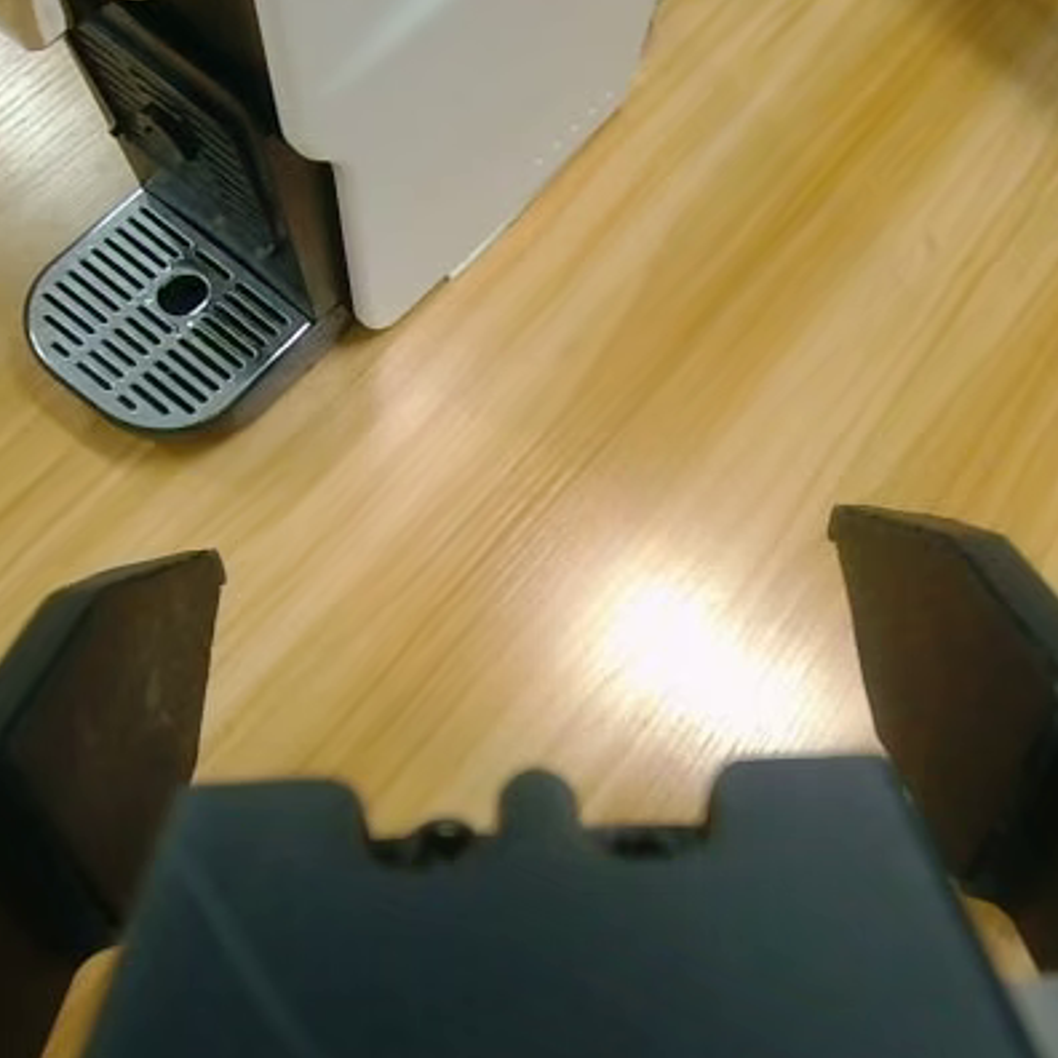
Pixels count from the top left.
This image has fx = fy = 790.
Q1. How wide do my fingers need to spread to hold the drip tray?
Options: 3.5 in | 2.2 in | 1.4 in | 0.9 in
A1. 3.5 in

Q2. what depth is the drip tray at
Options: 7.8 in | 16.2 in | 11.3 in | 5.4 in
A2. 11.3 in

